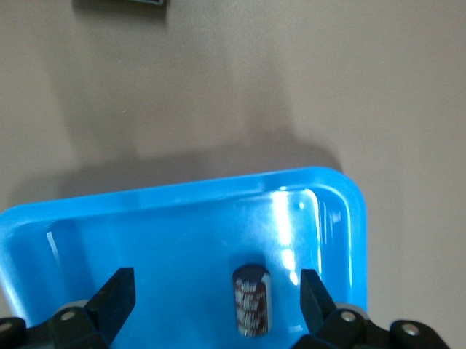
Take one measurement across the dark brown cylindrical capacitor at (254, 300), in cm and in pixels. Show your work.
Real span ≈ 2.6 cm
Opposite edges: (235, 302), (270, 299)
Span in pixels = √((270 − 235)² + (302 − 299)²) = 35 px
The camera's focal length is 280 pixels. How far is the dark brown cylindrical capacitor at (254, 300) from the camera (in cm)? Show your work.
Depth = focal length × real span / span in pixels = 280 × 2.6 / 35 = 20.8 cm
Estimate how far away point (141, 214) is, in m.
0.218
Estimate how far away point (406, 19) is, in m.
0.184
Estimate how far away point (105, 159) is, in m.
0.210
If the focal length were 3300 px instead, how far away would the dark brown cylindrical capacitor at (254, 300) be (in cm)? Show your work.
Depth = focal length × real span / span in pixels = 3300 × 2.6 / 35 = 245.1 cm
